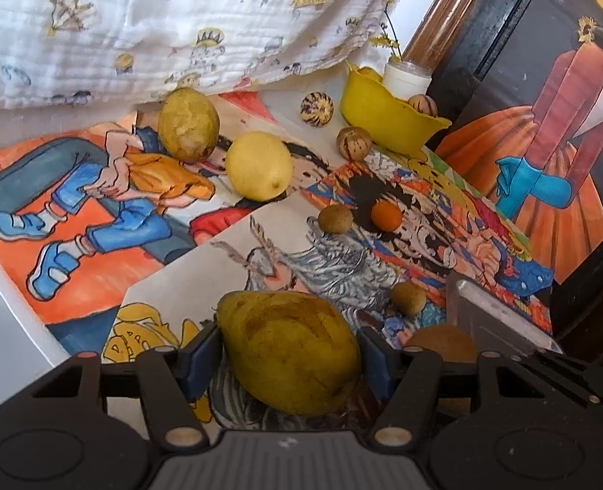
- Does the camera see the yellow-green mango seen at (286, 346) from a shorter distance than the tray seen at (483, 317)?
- yes
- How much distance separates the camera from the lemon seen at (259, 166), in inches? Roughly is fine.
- 10 inches
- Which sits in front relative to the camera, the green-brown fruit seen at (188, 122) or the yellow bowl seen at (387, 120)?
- the green-brown fruit
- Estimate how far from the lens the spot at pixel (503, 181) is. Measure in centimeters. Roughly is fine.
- 87 centimeters
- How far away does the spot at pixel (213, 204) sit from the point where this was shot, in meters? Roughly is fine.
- 0.26 meters
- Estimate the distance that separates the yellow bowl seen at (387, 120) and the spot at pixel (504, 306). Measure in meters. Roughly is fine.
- 0.34 meters
